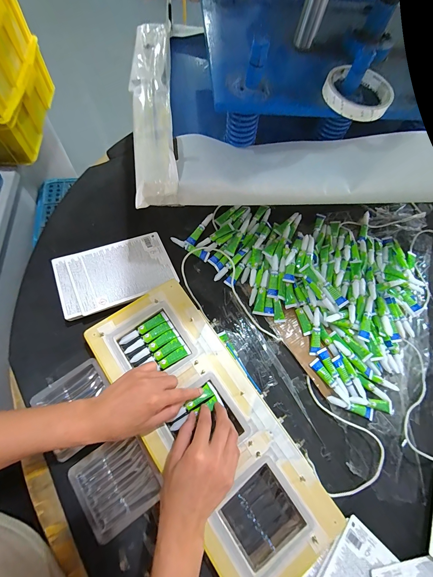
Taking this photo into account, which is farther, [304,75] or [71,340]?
[71,340]

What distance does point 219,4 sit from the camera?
0.416m

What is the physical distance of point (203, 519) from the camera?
299 mm

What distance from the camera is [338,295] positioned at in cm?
45.5

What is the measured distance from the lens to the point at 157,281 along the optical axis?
46.1 centimetres

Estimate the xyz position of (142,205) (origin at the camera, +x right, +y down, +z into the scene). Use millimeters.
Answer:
(-109, -123, 388)

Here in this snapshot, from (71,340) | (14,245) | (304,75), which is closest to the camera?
(304,75)

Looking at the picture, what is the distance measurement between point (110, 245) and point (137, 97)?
0.246 m

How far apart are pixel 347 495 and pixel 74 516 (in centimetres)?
39.3

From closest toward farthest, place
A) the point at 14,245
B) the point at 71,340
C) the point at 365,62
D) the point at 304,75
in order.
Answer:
the point at 365,62, the point at 304,75, the point at 71,340, the point at 14,245

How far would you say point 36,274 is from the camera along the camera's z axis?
47.0 centimetres

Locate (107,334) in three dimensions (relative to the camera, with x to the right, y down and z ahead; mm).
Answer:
(-169, 71, 407)

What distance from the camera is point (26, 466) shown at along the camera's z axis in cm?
37.4

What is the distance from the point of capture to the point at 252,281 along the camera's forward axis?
1.593 feet

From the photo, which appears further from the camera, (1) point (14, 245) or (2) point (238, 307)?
(1) point (14, 245)

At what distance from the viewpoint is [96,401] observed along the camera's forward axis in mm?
328

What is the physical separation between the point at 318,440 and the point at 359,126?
0.486 metres

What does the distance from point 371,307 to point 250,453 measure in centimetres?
31.2

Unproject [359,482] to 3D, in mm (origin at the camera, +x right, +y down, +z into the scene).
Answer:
(215, 291, 395)

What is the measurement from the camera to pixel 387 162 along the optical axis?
1.262 ft

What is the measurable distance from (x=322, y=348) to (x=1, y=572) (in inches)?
19.45

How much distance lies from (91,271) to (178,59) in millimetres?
407
